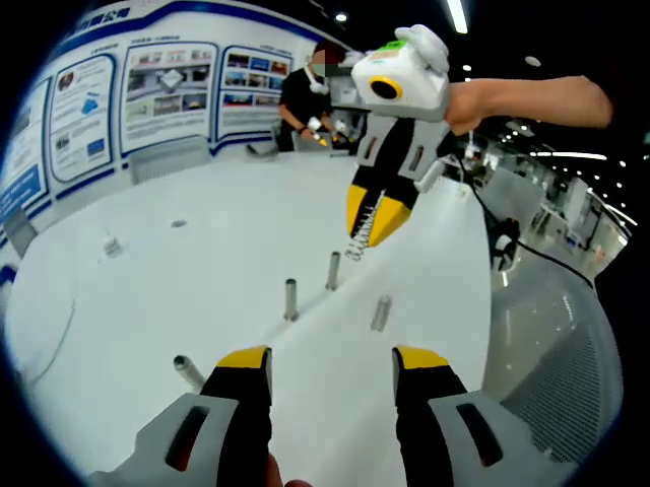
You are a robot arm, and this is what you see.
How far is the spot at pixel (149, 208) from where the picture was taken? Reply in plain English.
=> In this image, the depth of the spot at pixel (149, 208) is roughly 0.436 m.
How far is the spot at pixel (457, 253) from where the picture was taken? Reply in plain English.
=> In this image, the depth of the spot at pixel (457, 253) is roughly 0.424 m.
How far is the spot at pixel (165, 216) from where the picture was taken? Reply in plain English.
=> In this image, the depth of the spot at pixel (165, 216) is roughly 0.407 m.
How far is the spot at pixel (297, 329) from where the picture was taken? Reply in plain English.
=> In this image, the depth of the spot at pixel (297, 329) is roughly 0.229 m.
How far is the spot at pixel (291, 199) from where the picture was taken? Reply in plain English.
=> In this image, the depth of the spot at pixel (291, 199) is roughly 0.554 m.
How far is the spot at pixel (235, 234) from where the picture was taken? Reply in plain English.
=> In this image, the depth of the spot at pixel (235, 234) is roughly 0.377 m.
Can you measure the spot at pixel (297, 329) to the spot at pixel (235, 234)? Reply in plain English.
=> The spot at pixel (297, 329) and the spot at pixel (235, 234) are 0.234 m apart.
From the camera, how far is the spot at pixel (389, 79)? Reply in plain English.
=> The distance from the camera to the spot at pixel (389, 79) is 0.114 m.
